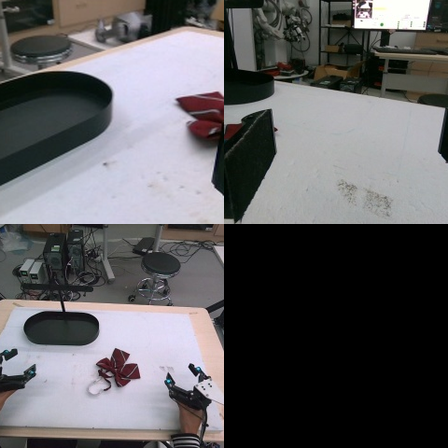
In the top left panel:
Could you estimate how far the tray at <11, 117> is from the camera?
Approximately 35.4 centimetres.
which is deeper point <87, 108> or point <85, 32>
I think point <85, 32>.
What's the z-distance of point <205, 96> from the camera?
39.1 centimetres from the camera.
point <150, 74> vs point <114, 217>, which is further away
Point <150, 74> is further away.
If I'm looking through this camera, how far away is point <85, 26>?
I'd say 322.6 centimetres.
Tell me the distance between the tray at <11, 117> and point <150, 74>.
Estimated: 24.6 centimetres.
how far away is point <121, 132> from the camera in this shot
The camera is 33.2 centimetres from point <121, 132>.
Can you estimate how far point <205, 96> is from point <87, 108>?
roughly 15.9 centimetres
